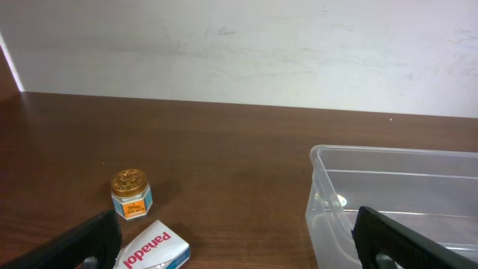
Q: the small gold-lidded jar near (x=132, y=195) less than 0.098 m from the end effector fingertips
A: No.
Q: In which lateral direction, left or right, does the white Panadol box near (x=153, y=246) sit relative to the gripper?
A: Hmm, left.
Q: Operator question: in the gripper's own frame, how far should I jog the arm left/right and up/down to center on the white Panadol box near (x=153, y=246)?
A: Go 8.1 cm left and 12.4 cm down.
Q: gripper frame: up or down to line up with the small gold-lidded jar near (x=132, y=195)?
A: Move down.
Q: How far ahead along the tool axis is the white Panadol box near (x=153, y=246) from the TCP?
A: Around 8.8 cm forward.
